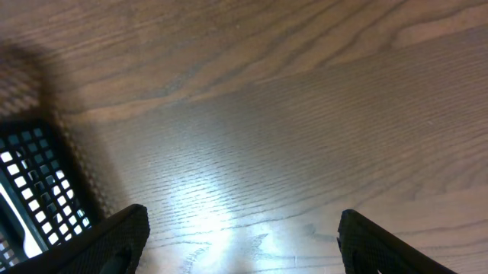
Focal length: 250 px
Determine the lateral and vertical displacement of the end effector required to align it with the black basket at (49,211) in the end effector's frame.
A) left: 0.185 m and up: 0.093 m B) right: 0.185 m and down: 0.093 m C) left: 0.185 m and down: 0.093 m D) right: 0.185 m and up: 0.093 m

C) left: 0.185 m and down: 0.093 m

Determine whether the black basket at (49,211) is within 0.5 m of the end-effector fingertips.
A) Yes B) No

A) Yes

